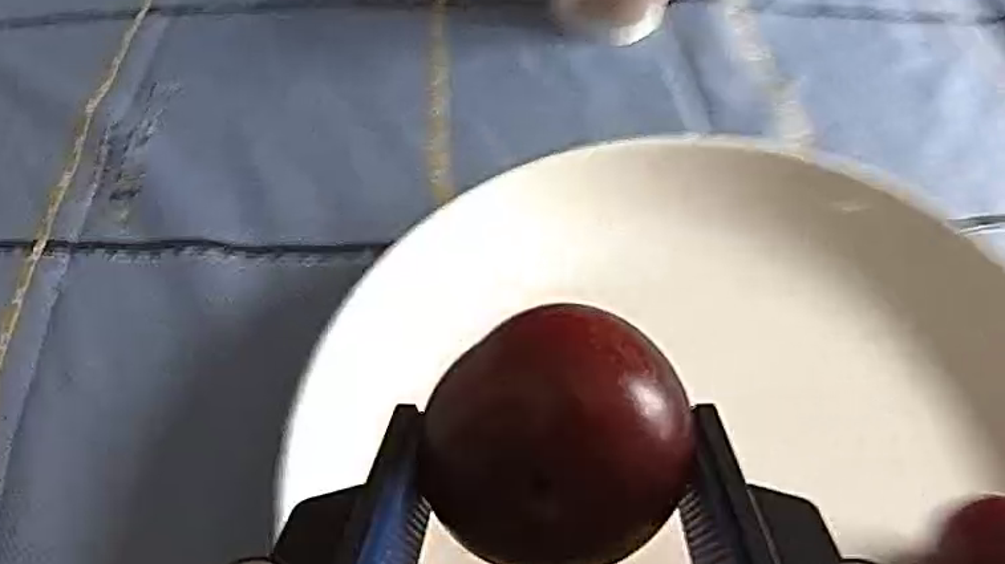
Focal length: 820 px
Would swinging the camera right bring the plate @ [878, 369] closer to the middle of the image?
Yes

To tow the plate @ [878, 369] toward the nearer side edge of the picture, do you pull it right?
Yes

